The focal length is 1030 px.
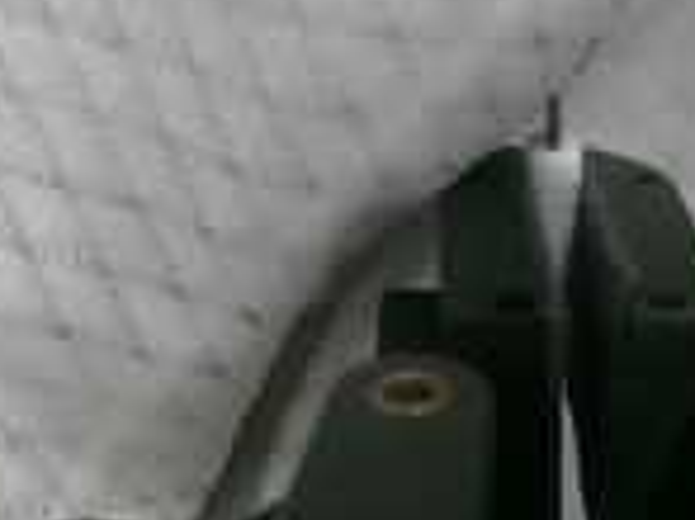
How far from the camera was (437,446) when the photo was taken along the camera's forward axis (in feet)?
0.228

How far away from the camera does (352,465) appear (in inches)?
2.67

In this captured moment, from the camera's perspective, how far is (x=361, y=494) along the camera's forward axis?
0.065 m

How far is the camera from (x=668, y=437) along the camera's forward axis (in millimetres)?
78
